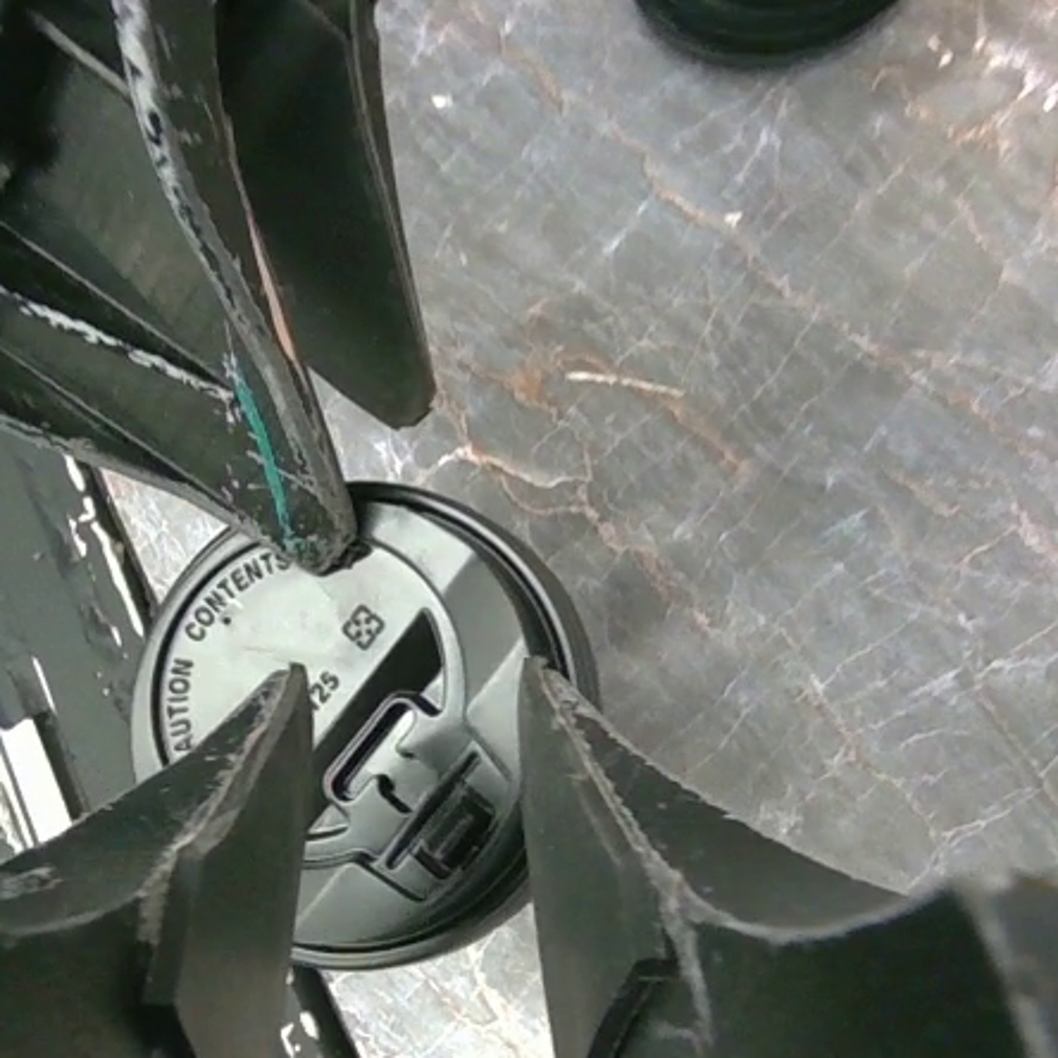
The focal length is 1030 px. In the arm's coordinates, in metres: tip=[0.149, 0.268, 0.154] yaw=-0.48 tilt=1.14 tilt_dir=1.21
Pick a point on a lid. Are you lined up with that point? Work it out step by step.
Lid: at (411, 632)
Spot straight below the gripper: (453, 709)
Offset right in the image: about -0.008 m
Offset up in the image: about 0.014 m
Image right, in the arm's axes = (cos(yaw), sin(yaw)) = (cos(-0.48), sin(-0.48)) = (0.887, -0.462)
Image up, in the arm's axes = (-sin(yaw), cos(yaw)) = (0.462, 0.887)
Move = offset right * image right + offset up * image up = -0.008 * (0.887, -0.462) + 0.014 * (0.462, 0.887) = (-0.001, 0.016) m
Goal = tip + move = (0.149, 0.268) + (-0.001, 0.016) = (0.148, 0.284) m
Distance to move = sqrt((-0.001)^2 + 0.016^2) = 0.016 m
Lined up (within 0.02 m)? 0.016 < 0.02, so yes
